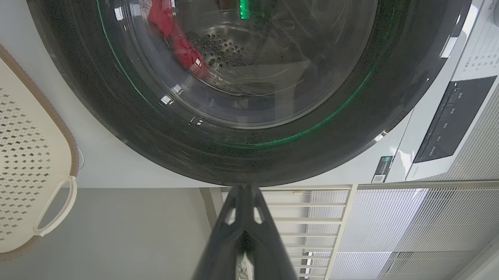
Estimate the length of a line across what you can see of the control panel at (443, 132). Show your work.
Physical span ≈ 15.5 cm
Opposite edges: (428, 161), (473, 79)
Apparent span = √((473 - 428)² + (161 - 79)²) = 94 px
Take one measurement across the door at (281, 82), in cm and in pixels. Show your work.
Physical span ≈ 49.9 cm
Opposite edges: (66, 82), (432, 82)
Apparent span = 432 - 66 = 366 px
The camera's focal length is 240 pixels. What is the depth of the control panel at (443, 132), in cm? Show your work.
Depth = focal length · physical span / apparent span = 240 · 15.5 / 94 = 39.6 cm
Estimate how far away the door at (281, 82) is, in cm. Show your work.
Depth = focal length · physical span / apparent span = 240 · 49.9 / 366 = 32.7 cm
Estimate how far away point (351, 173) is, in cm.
47.0
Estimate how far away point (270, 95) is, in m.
0.407
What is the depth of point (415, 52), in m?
0.292
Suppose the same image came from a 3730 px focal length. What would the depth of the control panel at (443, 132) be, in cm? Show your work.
Depth = focal length · physical span / apparent span = 3730 · 15.5 / 94 = 615.1 cm
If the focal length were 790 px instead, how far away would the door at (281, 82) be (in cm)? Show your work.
Depth = focal length · physical span / apparent span = 790 · 49.9 / 366 = 107.7 cm
